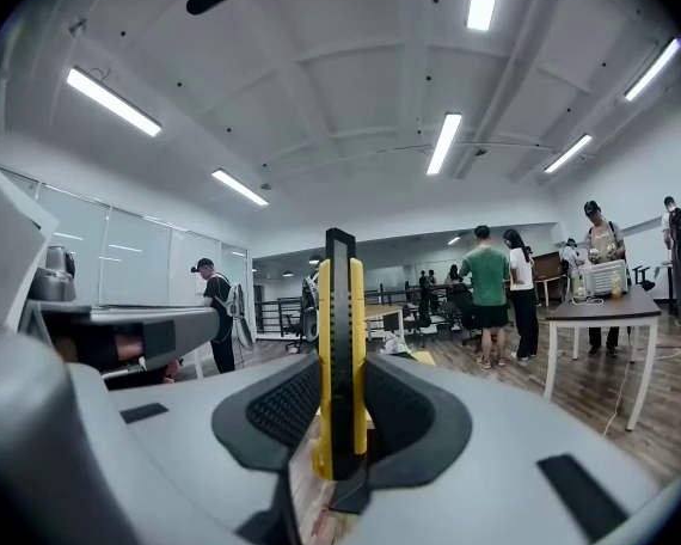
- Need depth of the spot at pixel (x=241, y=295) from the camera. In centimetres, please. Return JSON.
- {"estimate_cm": 208.6}
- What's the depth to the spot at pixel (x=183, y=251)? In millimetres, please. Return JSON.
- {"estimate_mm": 2508}
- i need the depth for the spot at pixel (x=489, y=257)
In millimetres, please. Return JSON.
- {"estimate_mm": 1679}
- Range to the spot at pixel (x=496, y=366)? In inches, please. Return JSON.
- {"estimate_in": 62.1}
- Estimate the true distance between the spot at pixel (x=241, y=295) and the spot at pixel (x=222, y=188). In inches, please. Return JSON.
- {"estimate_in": 100.6}
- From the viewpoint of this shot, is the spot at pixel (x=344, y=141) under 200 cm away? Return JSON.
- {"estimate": false}
